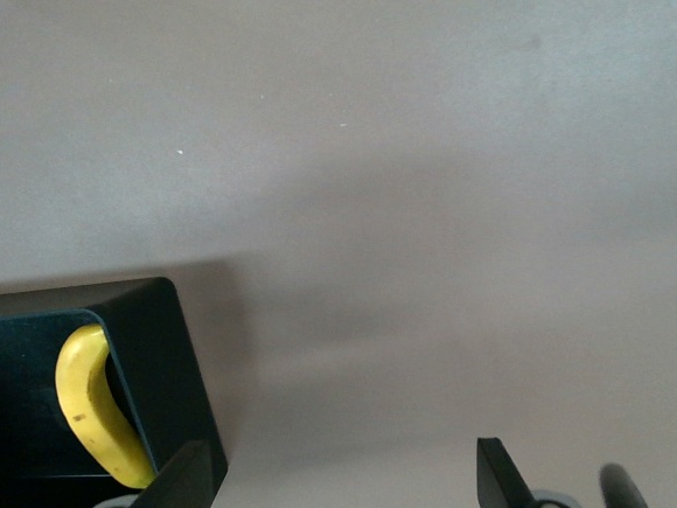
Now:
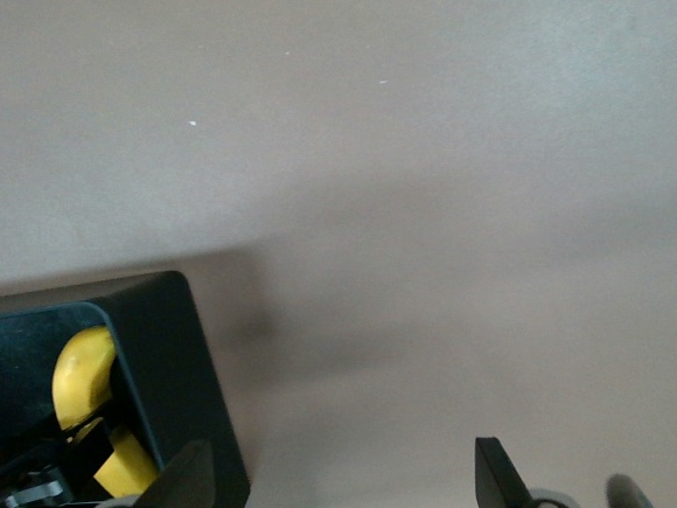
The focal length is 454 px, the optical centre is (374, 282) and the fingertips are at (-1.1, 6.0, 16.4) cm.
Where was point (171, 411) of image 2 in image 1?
[156, 400]
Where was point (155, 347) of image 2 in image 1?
[143, 345]
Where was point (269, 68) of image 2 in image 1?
[246, 108]
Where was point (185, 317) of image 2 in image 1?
[171, 318]
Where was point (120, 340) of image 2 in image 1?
[113, 340]
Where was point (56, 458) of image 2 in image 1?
[59, 436]
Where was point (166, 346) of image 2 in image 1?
[153, 344]
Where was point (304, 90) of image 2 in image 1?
[276, 128]
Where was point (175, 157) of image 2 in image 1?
[165, 180]
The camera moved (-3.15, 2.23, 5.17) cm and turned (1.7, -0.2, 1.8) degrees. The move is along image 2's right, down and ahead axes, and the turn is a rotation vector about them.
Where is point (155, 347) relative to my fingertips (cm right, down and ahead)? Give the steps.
Match in image 1: (143, 345)
Lens distortion: small
With the camera's turn undone = (143, 345) rotated by (-1.7, 0.2, -1.8) degrees = (146, 366)
Disparity in y = 366 - 347 = 19 px
Pixels from centre = 366 - 282 = 84 px
Depth = (focal length * move down - pixels from centre * move ahead) / disparity = (454 * 2.23 - 84 * 5.17) / 19 = (1012.42 - 434.28) / 19 = 578.14 / 19 = 30.4 cm
Right of the camera = (x - centre x) * depth / focal length = (155 - 374) * 30.4 / 454 = -14.7 cm
Down from the camera = (y - centre y) * depth / focal length = (347 - 282) * 30.4 / 454 = 4.4 cm
From the fingertips = (right, down, depth) - fingertips = (-14.7, 4.4, 30.4) - (-1.1, 6.0, 16.4) = (-13.6, -1.6, 14.0) cm
Between the fingers? no
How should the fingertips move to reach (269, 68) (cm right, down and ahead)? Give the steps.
Match in image 1: (246, 108)
Lens distortion: small
With the camera's turn undone = (246, 108) rotated by (-1.7, 0.2, -1.8) degrees = (244, 127)
Disparity in y = 127 - 68 = 59 px
Pixels from centre = 127 - 282 = -155 px
Depth = (focal length * move down - pixels from centre * move ahead) / disparity = (454 * 2.23 - (-155) * 5.17) / 59 = (1012.42 - (-801.35)) / 59 = 1813.77 / 59 = 30.7 cm
Right of the camera: about -7.2 cm
Down from the camera: about -14.6 cm
From the fingertips = (right, down, depth) - fingertips = (-7.2, -14.6, 30.7) - (-1.1, 6.0, 16.4) = (-6.1, -20.6, 14.3) cm
Between the fingers? no
